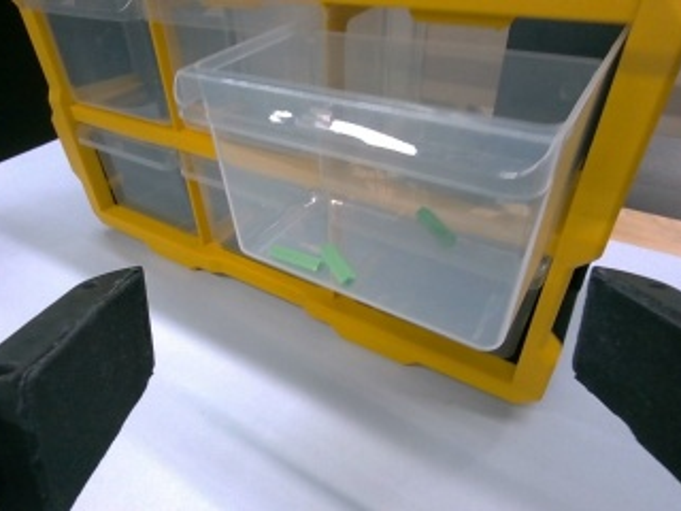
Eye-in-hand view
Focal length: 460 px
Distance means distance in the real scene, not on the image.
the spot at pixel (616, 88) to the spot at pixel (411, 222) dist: 91mm
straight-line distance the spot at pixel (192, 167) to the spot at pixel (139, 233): 113mm
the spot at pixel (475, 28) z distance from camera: 184mm
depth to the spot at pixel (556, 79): 173mm
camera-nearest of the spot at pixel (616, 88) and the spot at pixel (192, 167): the spot at pixel (616, 88)
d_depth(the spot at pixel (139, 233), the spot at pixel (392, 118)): 262mm
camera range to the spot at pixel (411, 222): 139mm
